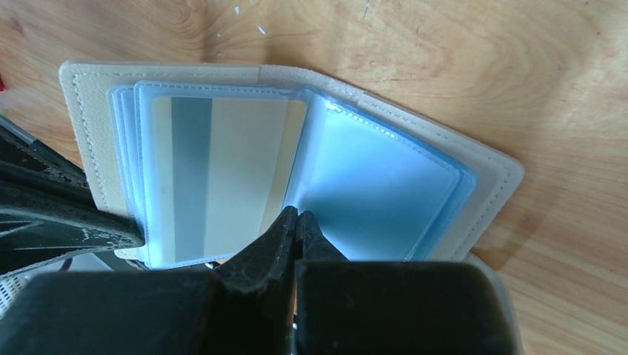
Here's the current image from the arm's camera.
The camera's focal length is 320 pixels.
Q: Coming at the tan-gold credit card at (223, 178) from the same side as the pale blue pocket leaves at (378, 192): is that the left or right in the camera image? Format: JSON
A: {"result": "right"}
Q: In this frame rotated by 180 degrees, is the tan-gold credit card at (223, 178) to the right or left of the pale blue pocket leaves at (378, 192)? Format: JSON
A: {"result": "right"}
